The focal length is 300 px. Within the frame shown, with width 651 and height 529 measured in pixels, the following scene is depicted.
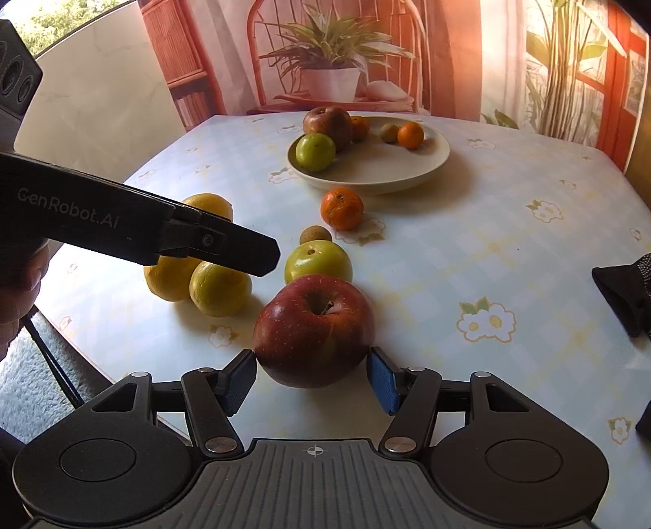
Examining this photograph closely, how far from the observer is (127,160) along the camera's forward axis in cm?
92.9

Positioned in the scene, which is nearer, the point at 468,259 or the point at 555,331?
the point at 555,331

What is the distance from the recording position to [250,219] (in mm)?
314

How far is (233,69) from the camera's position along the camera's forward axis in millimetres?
614

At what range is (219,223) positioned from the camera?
0.388 ft

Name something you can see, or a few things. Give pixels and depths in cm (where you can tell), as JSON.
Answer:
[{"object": "small brown fruit", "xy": [315, 234]}, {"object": "cream plate", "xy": [431, 162]}, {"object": "red apple", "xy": [313, 330], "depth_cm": 12.7}, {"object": "green apple", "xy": [317, 260], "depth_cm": 19.8}, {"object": "mandarin", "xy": [341, 207], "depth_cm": 25.4}]

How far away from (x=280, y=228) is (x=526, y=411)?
0.265m

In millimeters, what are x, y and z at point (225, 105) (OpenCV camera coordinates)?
(-238, -490, 707)

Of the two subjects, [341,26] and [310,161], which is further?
[341,26]

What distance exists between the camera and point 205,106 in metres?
0.723

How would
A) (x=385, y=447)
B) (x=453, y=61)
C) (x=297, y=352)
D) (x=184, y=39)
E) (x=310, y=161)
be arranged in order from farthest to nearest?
(x=184, y=39) > (x=453, y=61) > (x=310, y=161) > (x=297, y=352) > (x=385, y=447)

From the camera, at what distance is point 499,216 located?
0.251 meters

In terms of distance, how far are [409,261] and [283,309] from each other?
0.141 m

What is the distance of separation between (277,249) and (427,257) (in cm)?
14.6

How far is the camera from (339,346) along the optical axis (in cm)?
12.9

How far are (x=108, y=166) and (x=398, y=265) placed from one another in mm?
1147

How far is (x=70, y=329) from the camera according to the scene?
0.260 m

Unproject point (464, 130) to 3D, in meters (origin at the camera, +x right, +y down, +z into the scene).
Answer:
(0.239, -0.243, 0.391)
